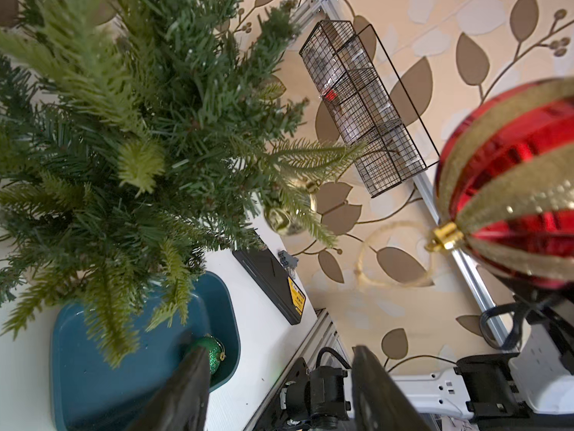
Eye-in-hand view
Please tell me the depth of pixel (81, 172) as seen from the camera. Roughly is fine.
The distance between the lens and pixel (81, 172) is 21 cm.
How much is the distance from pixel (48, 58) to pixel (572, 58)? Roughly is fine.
A string stretched from pixel (48, 58) to pixel (572, 58) would measure 78 cm.
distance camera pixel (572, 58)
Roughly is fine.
Seen from the camera, pixel (572, 58) lies at a depth of 49 cm.
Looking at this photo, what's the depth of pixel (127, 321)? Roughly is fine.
The camera sees pixel (127, 321) at a depth of 14 cm.
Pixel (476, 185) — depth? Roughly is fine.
The distance from the camera to pixel (476, 185) comes out to 9 cm.
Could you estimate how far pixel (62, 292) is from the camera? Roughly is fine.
Looking through the camera, pixel (62, 292) is about 16 cm away.
